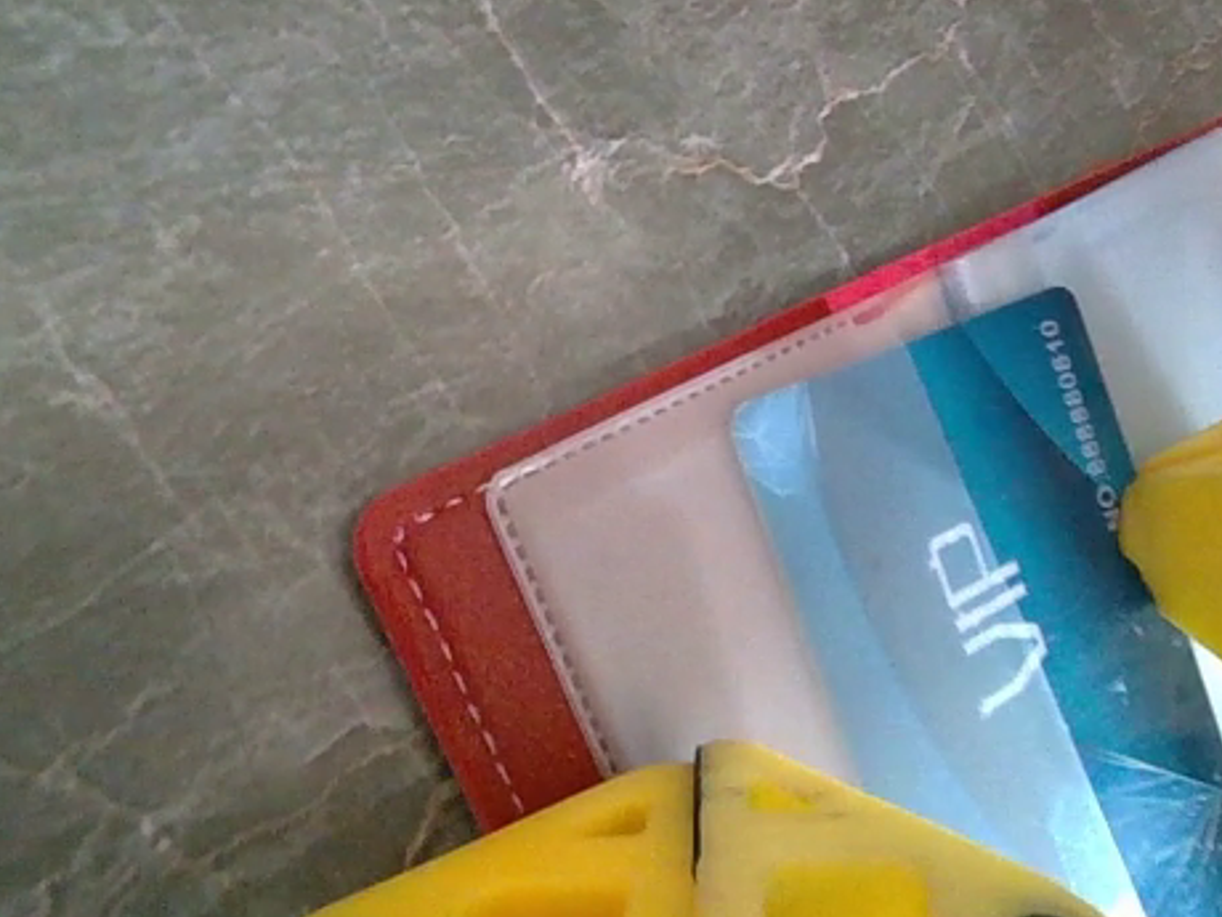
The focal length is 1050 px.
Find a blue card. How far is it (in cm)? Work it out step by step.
Position in the image: (936, 482)
Endpoints: (896, 349), (1101, 905)
Size in the image = sqrt((1101 - 896)^2 + (905 - 349)^2) = 593 px
Actual size ≈ 6.8 cm
Distance = focal length * actual size / size in the image = 1050 * 6.8 / 593 = 12.0 cm
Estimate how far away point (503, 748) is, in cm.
9.1
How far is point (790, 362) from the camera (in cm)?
11.3
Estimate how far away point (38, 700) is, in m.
0.08
